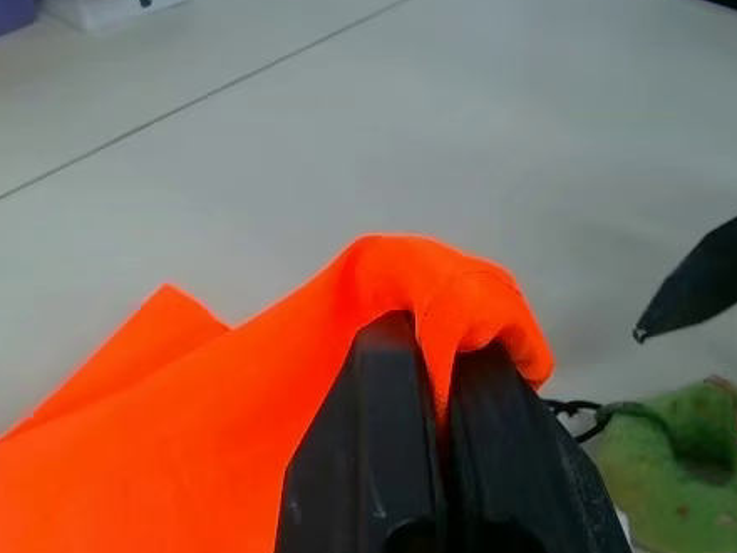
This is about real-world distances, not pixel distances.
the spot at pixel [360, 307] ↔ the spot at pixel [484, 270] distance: 3.1 cm
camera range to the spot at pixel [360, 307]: 11.0 cm
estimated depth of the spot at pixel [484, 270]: 8.4 cm
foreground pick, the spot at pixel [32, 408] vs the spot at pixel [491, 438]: The spot at pixel [491, 438]
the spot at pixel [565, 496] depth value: 6.3 cm
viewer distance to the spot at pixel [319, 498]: 6.3 cm
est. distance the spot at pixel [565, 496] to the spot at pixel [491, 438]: 0.9 cm
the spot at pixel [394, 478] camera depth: 6.3 cm
